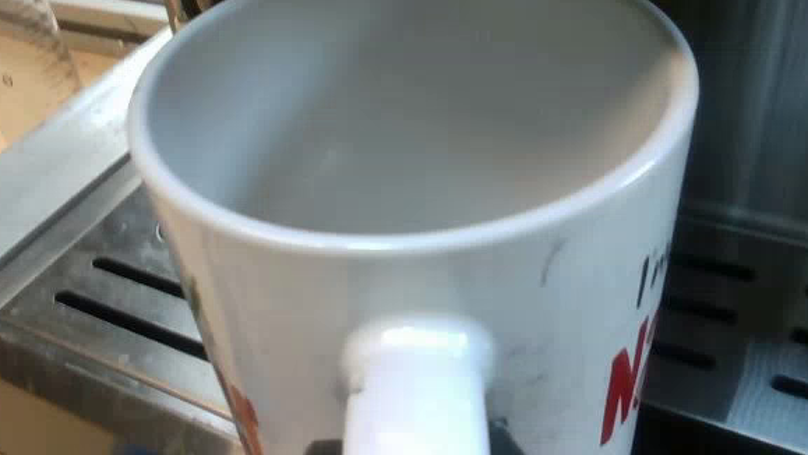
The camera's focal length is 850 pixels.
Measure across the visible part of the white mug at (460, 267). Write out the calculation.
Physical span ≈ 7.0 cm
Endpoints: (213, 363), (679, 184)
Span in pixels = sqrt((679 - 213)^2 + (363 - 184)^2) = 499 px
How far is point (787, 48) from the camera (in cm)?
18.8
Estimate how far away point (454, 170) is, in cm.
16.9
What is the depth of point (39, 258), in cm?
26.7
